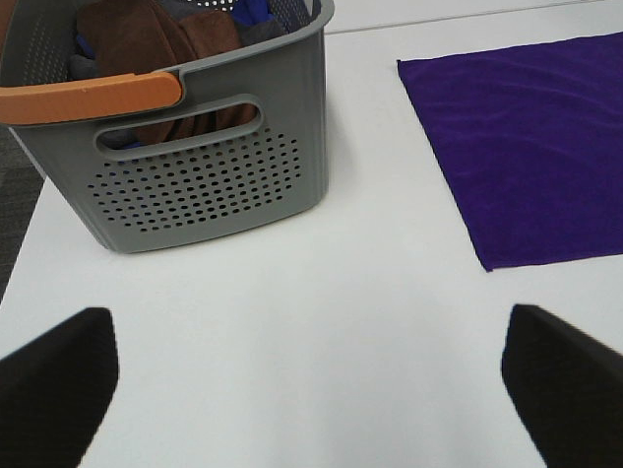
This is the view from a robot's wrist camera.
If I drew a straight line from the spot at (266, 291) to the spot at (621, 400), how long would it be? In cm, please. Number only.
36

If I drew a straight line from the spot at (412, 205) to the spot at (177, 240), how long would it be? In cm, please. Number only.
23

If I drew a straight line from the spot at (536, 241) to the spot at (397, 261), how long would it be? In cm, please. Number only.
12

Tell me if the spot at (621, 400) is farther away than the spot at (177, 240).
No

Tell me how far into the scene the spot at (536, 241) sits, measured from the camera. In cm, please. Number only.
43

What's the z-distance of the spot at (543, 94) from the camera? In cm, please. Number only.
55

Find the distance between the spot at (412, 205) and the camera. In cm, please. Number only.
47

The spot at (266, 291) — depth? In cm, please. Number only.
43

